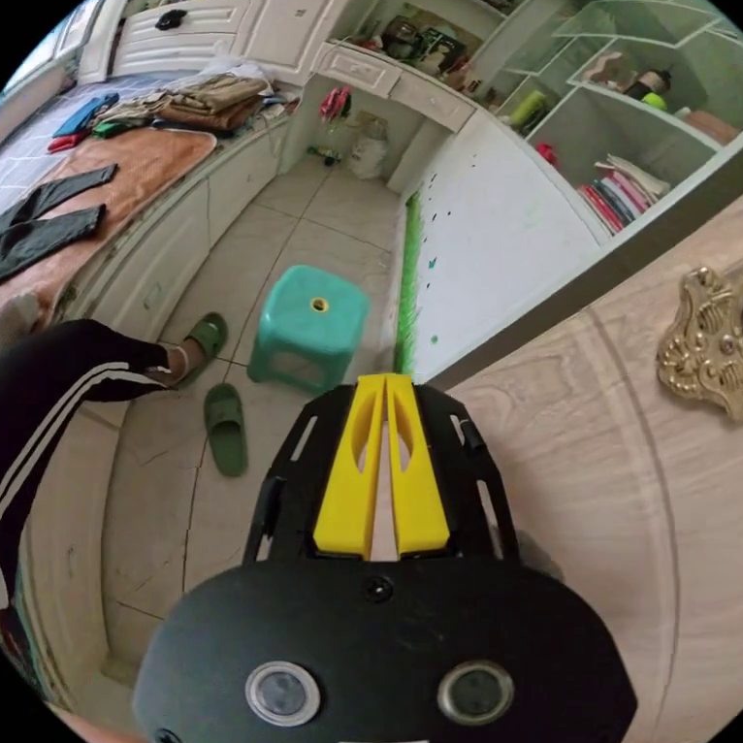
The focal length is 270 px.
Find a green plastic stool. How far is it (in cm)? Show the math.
Pixel: (316, 317)
Edges: (260, 317), (359, 345)
Span in pixels = √((359 − 260)² + (345 − 317)²) = 103 px
Physical span ≈ 29.8 cm
Depth = focal length × physical span ÷ span in pixels = 270 × 29.8 ÷ 103 = 78.1 cm
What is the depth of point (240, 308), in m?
1.024
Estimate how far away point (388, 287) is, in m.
1.452
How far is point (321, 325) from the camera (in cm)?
77.4
